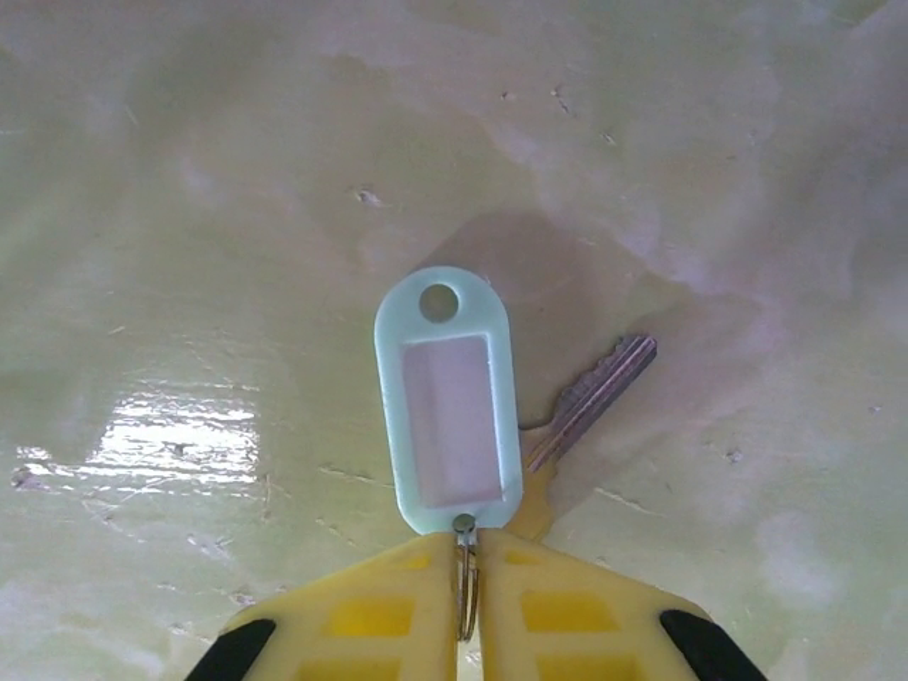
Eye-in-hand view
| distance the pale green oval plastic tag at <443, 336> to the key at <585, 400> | 2.8 cm |
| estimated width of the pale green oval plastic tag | 2.2 cm |
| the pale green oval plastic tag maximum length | 4.3 cm |
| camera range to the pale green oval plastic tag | 9.1 cm |
